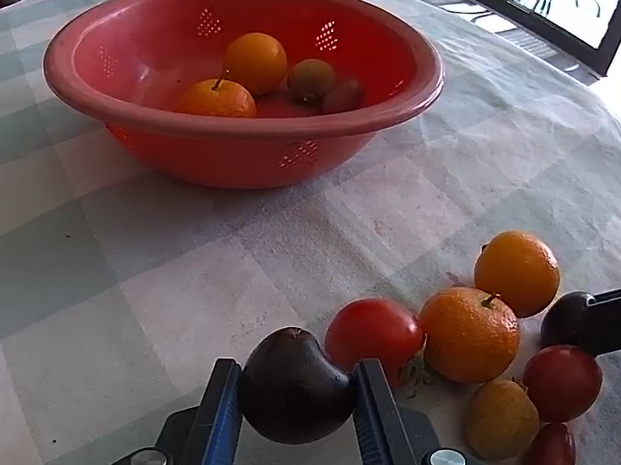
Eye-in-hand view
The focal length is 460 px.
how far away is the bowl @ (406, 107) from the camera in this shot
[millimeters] It's roughly 169 mm from the lens.
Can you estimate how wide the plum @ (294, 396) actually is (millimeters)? Somewhere near 29 mm.
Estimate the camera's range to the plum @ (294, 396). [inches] Roughly 4.2 in.
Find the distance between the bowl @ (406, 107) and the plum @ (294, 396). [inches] I get 4.7 in.
